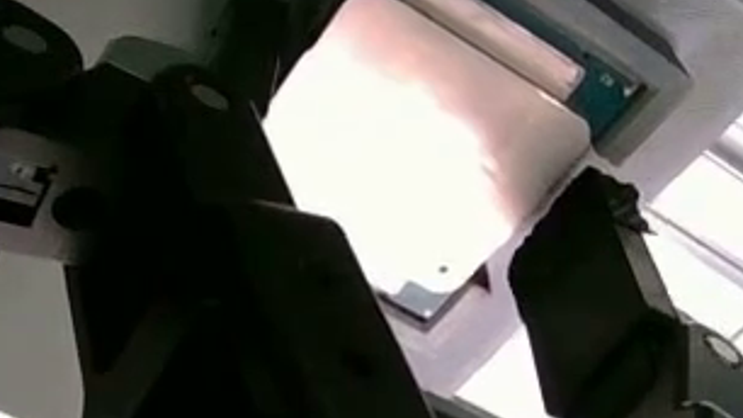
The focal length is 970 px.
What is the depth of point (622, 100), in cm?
14.4
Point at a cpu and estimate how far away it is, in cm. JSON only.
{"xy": [430, 100], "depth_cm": 13.9}
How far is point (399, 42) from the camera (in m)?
0.134
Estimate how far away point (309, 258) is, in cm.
8.9
